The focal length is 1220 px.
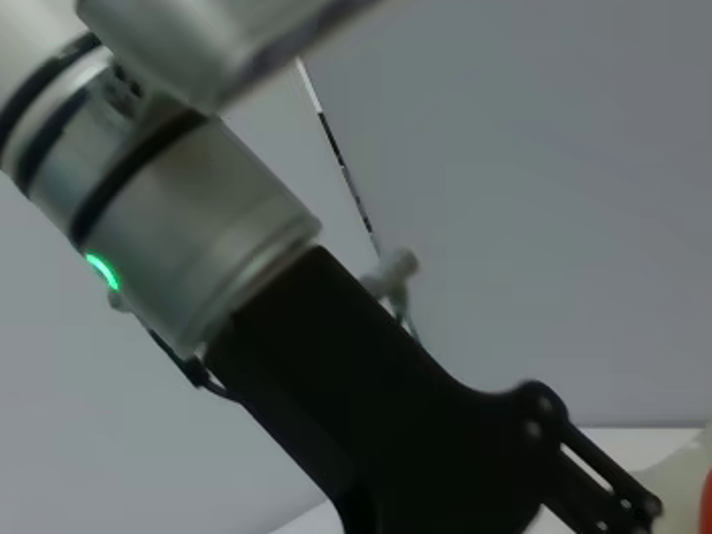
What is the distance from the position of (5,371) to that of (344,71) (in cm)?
33.1

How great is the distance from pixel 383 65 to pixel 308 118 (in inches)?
4.27

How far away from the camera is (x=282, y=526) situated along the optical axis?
92.9cm

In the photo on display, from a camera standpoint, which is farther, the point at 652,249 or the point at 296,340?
the point at 652,249

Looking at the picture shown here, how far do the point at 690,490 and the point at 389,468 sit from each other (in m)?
0.251

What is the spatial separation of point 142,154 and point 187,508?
604 mm

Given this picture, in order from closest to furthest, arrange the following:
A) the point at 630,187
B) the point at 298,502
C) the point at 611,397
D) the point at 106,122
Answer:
the point at 106,122 → the point at 630,187 → the point at 611,397 → the point at 298,502

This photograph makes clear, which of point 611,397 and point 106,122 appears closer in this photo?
point 106,122

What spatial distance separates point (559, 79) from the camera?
2.423 feet

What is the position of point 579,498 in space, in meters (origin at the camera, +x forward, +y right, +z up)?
(0.370, 0.065, -0.068)

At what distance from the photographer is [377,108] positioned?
2.955 feet

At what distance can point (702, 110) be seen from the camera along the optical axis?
0.665 m

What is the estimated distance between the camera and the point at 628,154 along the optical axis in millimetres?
721

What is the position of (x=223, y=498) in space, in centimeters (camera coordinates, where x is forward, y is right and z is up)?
(91.3, -9.9, -17.2)

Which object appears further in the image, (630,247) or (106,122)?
(630,247)

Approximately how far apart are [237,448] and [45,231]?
0.217m

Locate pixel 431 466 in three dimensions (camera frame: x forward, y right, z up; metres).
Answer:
(0.341, 0.021, -0.055)

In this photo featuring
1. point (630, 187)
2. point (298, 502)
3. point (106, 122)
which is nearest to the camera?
point (106, 122)

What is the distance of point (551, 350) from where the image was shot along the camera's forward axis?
857mm

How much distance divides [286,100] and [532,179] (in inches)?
9.47

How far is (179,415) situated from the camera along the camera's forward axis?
0.901 m

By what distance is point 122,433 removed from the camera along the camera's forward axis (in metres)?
0.882

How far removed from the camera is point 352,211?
97.3cm
